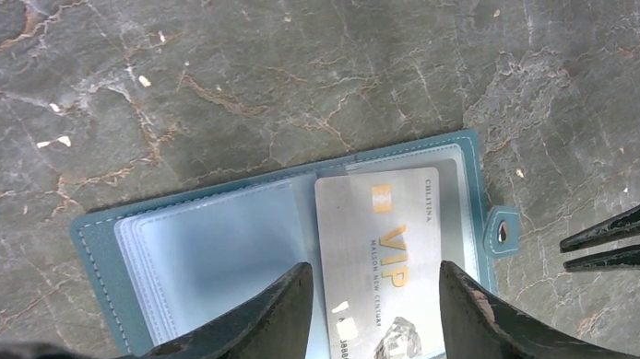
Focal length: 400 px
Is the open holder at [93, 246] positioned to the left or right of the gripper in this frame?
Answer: left
